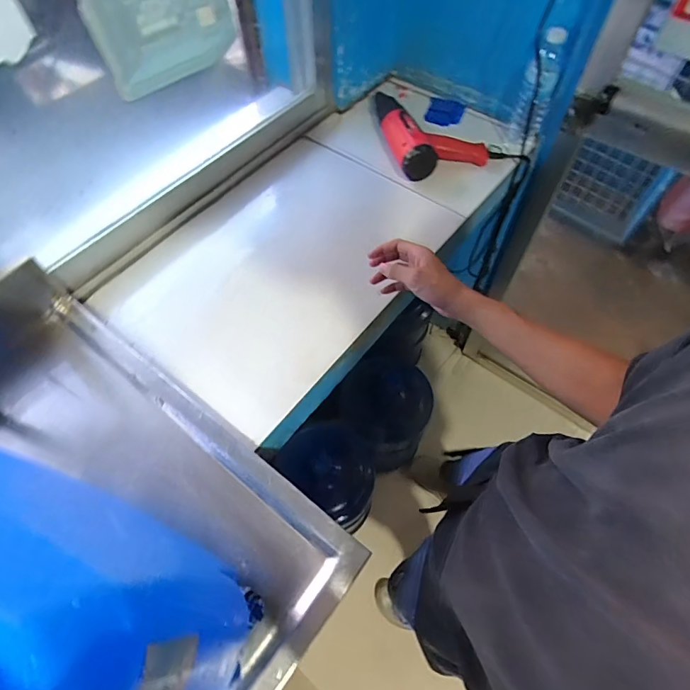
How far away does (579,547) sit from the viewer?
0.941 ft

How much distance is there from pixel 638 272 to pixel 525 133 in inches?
43.22

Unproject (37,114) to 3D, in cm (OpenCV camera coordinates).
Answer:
(-40.6, -30.5, 56.6)

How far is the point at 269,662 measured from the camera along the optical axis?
449 mm

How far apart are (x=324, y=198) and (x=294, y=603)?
0.752 m

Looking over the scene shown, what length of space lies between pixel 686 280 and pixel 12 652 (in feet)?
6.592

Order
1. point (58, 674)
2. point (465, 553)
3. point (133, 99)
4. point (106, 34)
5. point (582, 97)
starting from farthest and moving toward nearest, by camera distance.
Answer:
point (582, 97)
point (133, 99)
point (106, 34)
point (465, 553)
point (58, 674)

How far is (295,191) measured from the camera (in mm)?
906

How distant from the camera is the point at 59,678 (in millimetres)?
145

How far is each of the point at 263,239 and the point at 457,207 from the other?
1.325 ft

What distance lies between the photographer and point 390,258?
597 mm

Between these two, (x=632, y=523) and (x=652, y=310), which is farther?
(x=652, y=310)

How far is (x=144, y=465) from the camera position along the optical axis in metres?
0.555

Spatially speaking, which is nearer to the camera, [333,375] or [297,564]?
[297,564]

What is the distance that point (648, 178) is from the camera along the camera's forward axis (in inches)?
60.34

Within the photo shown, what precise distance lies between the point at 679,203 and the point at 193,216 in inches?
62.35

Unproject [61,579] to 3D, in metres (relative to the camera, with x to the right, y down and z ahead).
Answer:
(-0.116, 0.096, 0.175)

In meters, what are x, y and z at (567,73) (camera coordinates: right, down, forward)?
(0.432, -0.526, 0.829)

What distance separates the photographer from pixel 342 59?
2.886ft

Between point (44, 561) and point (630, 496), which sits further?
point (630, 496)

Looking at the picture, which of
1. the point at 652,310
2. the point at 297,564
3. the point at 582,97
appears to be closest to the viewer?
the point at 297,564

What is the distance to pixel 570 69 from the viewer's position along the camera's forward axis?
0.819 meters

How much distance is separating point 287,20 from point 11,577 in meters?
1.038
